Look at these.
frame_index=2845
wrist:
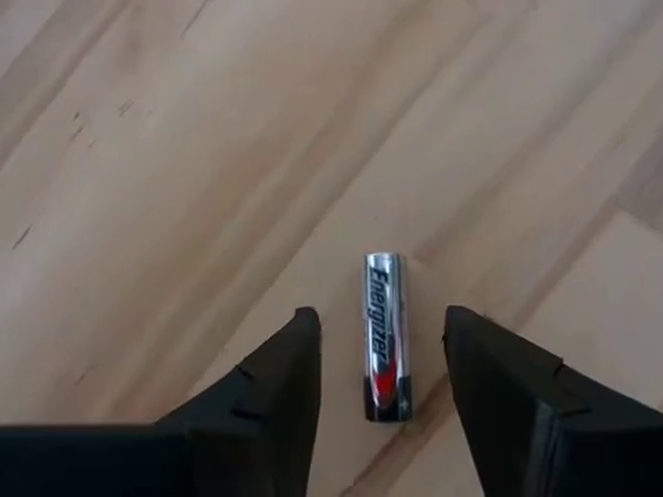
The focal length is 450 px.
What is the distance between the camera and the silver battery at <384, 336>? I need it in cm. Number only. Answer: 13.4
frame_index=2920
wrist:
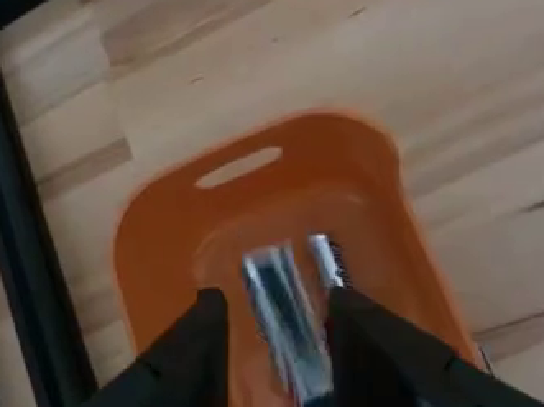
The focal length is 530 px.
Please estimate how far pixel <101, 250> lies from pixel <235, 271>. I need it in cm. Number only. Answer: 6.9
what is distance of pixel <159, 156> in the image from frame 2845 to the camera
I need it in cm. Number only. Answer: 16.2
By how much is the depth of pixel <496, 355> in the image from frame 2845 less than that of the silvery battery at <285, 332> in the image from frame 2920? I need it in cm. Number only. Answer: 14.2
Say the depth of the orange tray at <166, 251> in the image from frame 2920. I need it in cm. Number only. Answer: 21.6
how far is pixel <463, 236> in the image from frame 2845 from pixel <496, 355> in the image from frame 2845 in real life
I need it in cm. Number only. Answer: 7.2
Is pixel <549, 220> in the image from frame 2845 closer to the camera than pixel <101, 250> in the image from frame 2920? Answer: yes
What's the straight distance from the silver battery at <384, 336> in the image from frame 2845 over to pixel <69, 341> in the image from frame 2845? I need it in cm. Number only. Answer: 11.2
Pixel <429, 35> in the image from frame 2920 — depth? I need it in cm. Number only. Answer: 23.7
